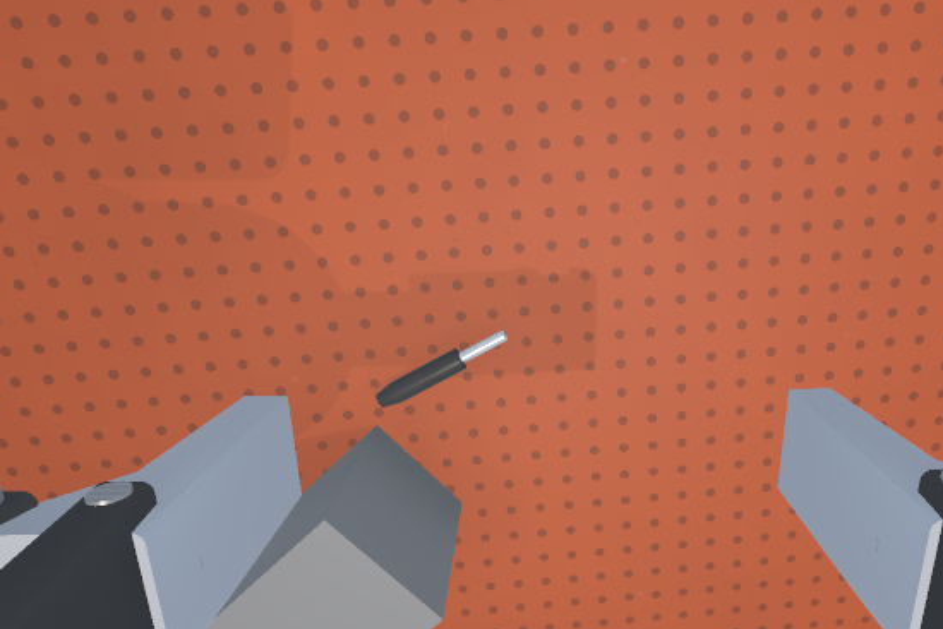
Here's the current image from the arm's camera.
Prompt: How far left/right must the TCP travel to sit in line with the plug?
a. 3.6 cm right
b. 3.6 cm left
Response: b.

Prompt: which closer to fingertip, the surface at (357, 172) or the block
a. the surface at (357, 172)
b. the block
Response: b.

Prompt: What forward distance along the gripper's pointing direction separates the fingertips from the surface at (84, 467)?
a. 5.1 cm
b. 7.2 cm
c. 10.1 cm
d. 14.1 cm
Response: c.

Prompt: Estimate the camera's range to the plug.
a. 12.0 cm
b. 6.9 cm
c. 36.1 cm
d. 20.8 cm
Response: d.

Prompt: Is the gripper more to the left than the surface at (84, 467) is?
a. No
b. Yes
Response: a.

